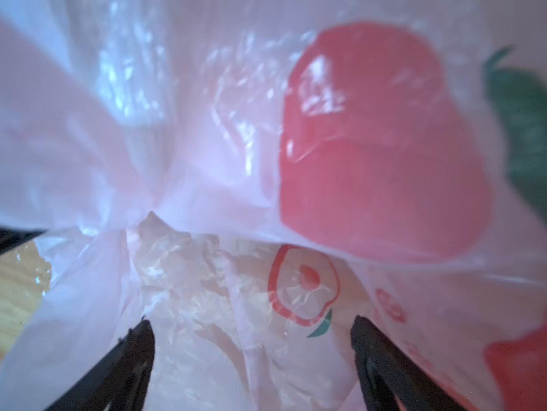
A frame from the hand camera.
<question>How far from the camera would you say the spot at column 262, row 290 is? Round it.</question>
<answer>approximately 6 in</answer>
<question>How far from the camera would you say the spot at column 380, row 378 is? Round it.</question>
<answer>approximately 3 in</answer>
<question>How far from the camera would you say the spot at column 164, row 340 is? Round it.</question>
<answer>approximately 7 in</answer>
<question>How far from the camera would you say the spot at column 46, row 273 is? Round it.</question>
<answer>approximately 8 in</answer>
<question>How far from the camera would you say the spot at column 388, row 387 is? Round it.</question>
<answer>approximately 3 in</answer>
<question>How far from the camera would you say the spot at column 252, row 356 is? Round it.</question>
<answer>approximately 6 in</answer>
